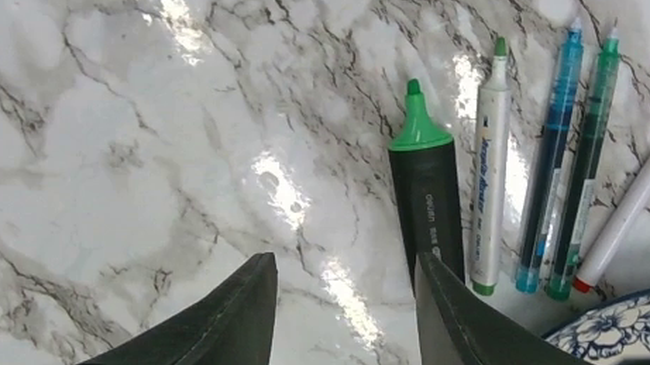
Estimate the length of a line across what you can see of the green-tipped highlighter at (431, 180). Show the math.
True size ≈ 2.5 cm
Edge pixels: (395, 185), (456, 177)
Apparent size = √((456 − 395)² + (185 − 177)²) = 62 px
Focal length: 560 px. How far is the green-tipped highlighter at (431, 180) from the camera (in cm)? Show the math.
Distance = focal length × true size / apparent size = 560 × 2.5 / 62 = 22.6 cm
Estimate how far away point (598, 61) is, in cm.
22.2
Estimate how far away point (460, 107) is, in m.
0.23
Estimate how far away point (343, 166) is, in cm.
24.2
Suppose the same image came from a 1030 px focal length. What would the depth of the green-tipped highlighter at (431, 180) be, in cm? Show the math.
Distance = focal length × true size / apparent size = 1030 × 2.5 / 62 = 41.5 cm
